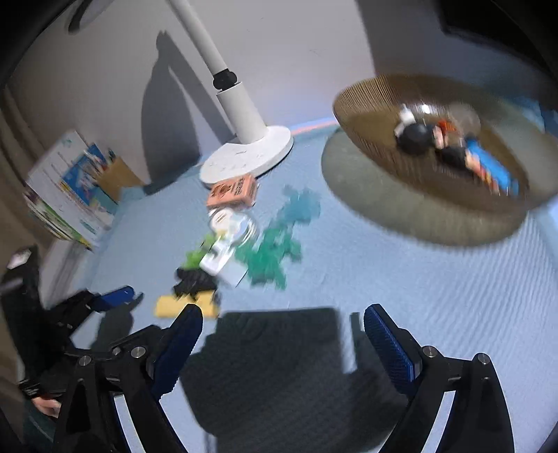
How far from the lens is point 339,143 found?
10.16 inches

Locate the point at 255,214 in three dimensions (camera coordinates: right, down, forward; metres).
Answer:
(-0.028, -0.035, 0.238)

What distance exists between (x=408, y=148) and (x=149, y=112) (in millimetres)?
485

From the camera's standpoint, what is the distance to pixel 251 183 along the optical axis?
0.814 ft

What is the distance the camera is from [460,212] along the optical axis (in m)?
0.146

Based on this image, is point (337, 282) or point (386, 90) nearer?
point (337, 282)

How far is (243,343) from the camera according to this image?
15.7 cm

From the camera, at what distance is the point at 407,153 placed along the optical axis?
0.202 meters

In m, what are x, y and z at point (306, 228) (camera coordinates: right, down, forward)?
(0.024, -0.016, 0.201)

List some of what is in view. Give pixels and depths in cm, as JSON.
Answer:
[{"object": "wooden bowl", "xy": [370, 115], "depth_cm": 22.6}]

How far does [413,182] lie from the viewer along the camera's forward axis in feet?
0.420

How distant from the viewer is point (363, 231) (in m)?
0.176

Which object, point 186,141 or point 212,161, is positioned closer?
point 212,161

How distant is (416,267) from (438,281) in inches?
0.85

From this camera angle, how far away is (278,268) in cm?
17.0

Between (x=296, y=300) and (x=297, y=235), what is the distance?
64 mm

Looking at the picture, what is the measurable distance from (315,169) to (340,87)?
193mm

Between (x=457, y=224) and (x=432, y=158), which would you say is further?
(x=432, y=158)
